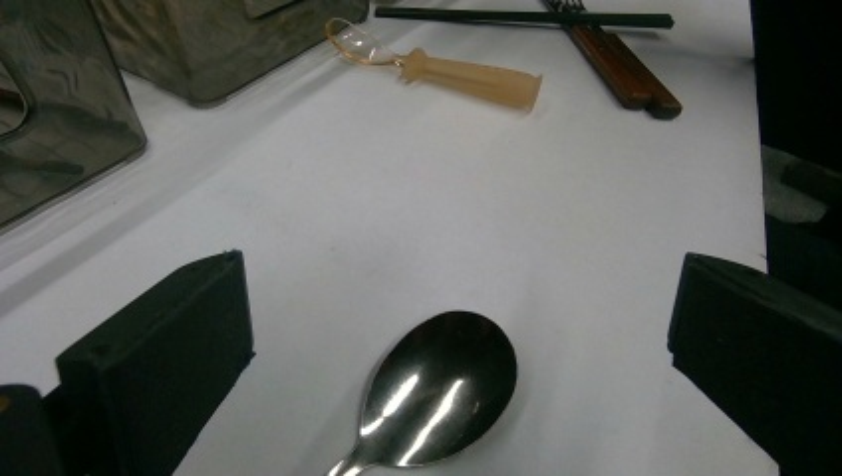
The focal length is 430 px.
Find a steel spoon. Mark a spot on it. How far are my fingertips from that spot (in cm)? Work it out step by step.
Where the fingertips would meet: pixel (457, 266), depth ≈ 11.4 cm
Steel spoon: pixel (437, 389), depth ≈ 12.9 cm
Ahead = object depth - fingertip depth = 12.9 - 11.4 = 1.5 cm
Right of the fingertips ≈ -0.5 cm
Down from the fingertips ≈ 3.8 cm
Straight-line distance = sqrt(ahead^2 + right^2 + down^2) = sqrt(1.5^2 + (-0.5)^2 + 3.8^2) = 4.1 cm
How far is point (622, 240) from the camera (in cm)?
19.5
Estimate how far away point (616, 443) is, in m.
0.14
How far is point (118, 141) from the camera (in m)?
0.17
